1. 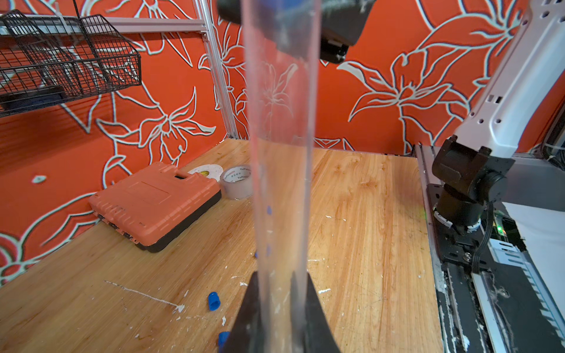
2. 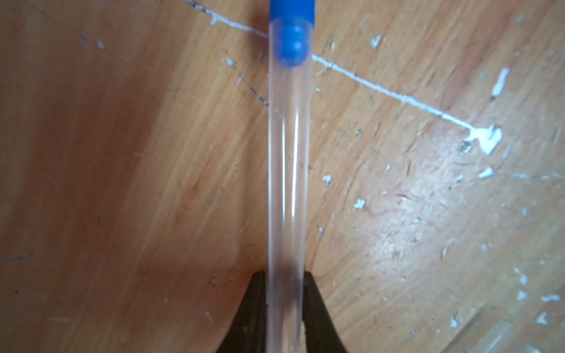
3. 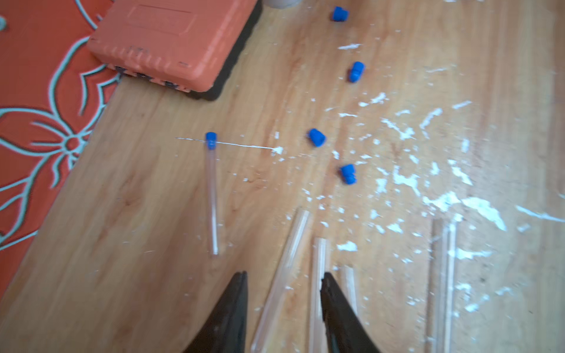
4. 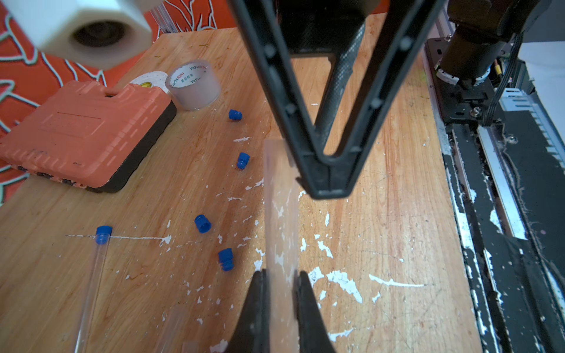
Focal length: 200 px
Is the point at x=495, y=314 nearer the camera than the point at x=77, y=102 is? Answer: Yes
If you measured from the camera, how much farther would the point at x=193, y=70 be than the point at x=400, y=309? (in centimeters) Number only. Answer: 21.5
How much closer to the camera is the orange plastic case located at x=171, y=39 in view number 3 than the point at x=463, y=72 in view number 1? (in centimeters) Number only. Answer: 22.3
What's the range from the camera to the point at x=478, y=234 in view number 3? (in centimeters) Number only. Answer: 19.2
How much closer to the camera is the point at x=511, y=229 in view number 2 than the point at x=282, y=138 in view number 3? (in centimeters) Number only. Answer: 18.2
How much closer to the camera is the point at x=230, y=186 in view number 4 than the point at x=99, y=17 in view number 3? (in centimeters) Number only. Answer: 7.5
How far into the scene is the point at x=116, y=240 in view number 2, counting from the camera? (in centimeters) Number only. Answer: 9.5
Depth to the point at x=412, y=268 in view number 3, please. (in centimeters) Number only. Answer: 19.7
